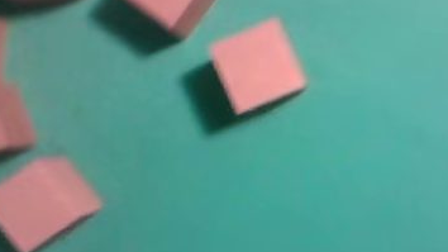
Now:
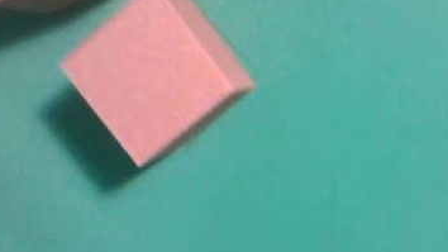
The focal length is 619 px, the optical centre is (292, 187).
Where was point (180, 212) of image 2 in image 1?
out of view
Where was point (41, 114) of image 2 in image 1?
out of view
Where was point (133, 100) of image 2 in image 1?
[22, 223]
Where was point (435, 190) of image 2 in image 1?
out of view
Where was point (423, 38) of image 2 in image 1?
[202, 186]
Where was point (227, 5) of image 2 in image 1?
[88, 162]
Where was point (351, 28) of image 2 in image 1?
[161, 179]
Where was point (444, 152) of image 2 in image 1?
out of view
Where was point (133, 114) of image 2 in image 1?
[22, 230]
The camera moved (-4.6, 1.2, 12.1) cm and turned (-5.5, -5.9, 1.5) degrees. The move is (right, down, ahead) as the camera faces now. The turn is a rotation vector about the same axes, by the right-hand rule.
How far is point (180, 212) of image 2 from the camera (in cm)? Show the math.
Match in image 1: out of view, so can't triangulate
Estimated depth ≈ 18.0 cm
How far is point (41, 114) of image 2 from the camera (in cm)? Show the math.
Match in image 1: out of view, so can't triangulate
Estimated depth ≈ 17.9 cm
